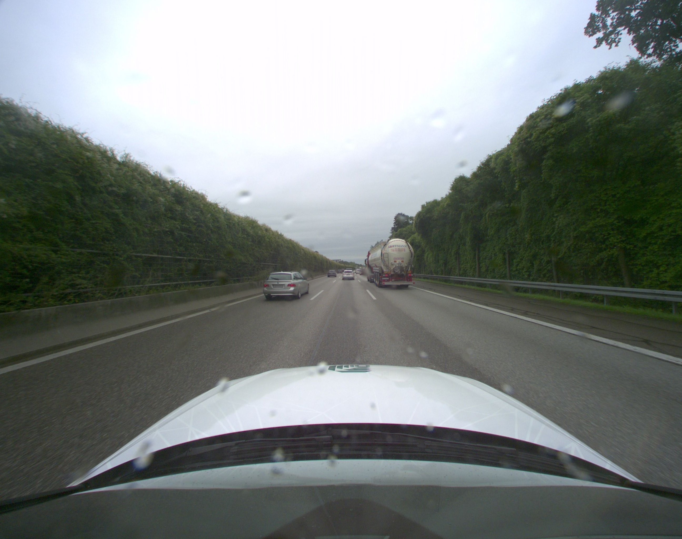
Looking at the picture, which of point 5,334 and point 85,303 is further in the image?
point 85,303

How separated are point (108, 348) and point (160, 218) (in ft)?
17.5

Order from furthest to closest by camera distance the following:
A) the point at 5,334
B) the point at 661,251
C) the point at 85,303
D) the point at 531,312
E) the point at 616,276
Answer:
the point at 616,276, the point at 661,251, the point at 531,312, the point at 85,303, the point at 5,334

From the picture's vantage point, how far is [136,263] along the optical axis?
7942mm

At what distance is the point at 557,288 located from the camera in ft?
38.2

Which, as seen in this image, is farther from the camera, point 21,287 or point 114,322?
point 114,322

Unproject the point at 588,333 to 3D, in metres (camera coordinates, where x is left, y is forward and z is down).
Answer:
(-5.54, 5.81, 1.46)

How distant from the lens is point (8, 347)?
4.44m

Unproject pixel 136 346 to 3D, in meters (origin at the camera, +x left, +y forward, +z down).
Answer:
(4.26, 5.18, 1.57)

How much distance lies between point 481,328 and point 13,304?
9.95 metres

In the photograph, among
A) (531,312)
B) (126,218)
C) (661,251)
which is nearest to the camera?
(126,218)

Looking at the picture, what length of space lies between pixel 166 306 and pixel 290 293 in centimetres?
471

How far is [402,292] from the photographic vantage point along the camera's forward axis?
16079 mm

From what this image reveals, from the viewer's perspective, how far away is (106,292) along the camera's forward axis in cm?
634

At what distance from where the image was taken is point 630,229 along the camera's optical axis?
10.0 m

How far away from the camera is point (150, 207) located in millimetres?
8442

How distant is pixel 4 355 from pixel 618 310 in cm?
1557

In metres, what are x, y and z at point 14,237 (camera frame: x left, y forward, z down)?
(6.46, 4.98, -0.59)

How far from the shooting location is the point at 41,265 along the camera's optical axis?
5585mm

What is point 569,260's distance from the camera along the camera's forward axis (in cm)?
1286

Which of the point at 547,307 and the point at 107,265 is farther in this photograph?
the point at 547,307

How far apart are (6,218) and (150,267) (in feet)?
14.8

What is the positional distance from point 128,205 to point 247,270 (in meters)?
8.96
